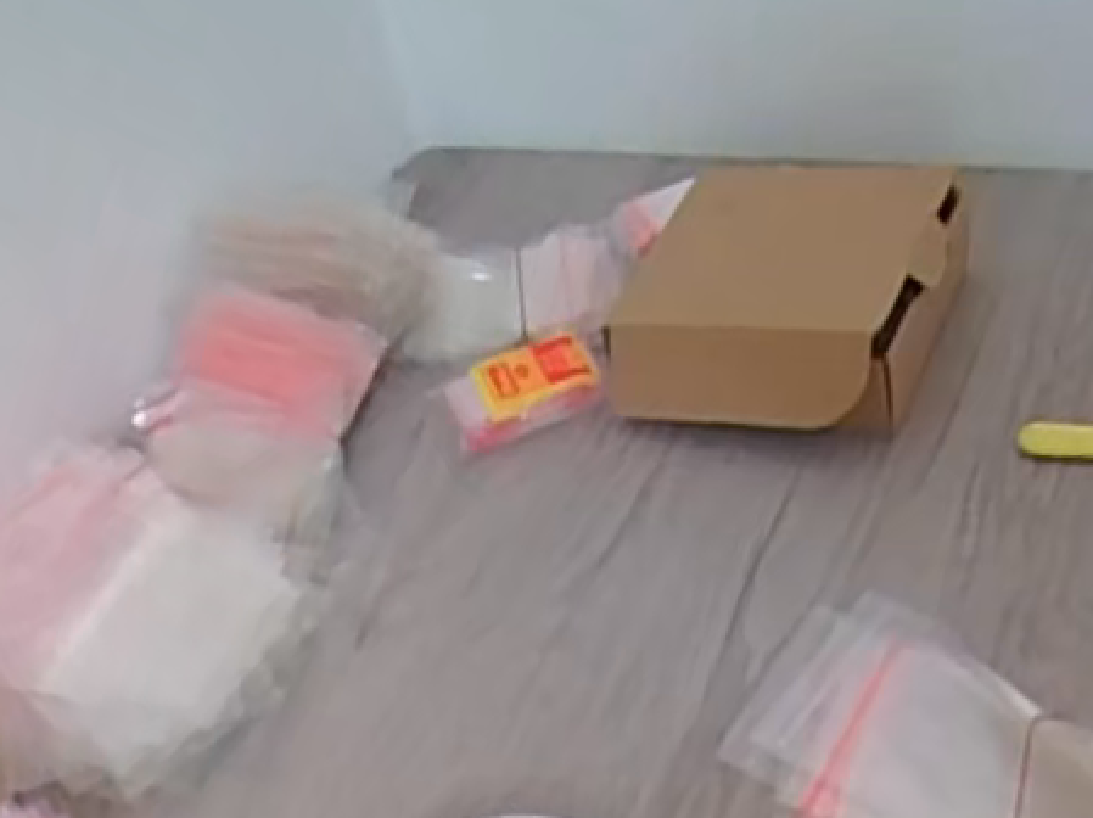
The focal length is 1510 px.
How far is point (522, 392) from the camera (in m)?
0.834
